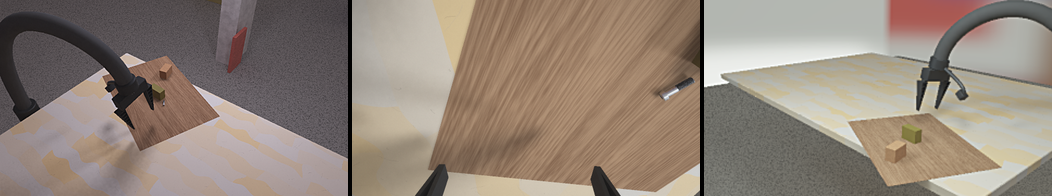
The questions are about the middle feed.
**Question:** Where along the depth axis is pixel (x=600, y=152), counting from the camera?
**Answer:** Approximately 9.3 inches.

**Question:** I need the actual distance from pixel (x=626, y=27) to the bolt at (x=675, y=89), not the on-screen one.
**Answer:** Approximately 3.2 inches.

**Question:** quick check: the bolt at (x=675, y=89) or pixel (x=392, y=90) closer to cam?
**Answer:** Pixel (x=392, y=90).

